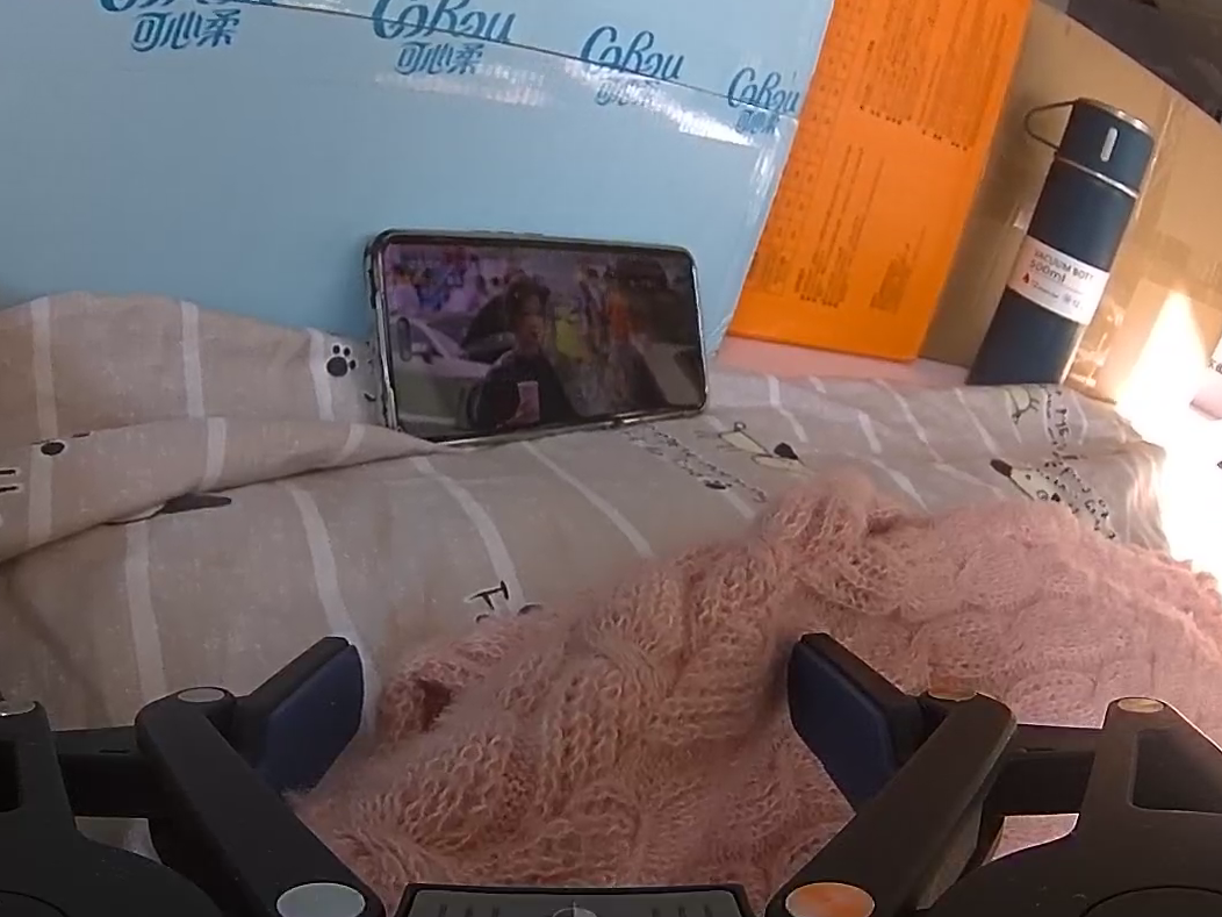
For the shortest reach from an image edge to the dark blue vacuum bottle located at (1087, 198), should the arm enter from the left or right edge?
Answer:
right
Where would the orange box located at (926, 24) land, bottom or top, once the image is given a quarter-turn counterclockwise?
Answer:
top
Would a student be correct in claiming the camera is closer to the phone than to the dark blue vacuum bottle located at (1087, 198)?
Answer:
yes
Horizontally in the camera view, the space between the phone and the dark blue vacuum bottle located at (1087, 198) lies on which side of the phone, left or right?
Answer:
right
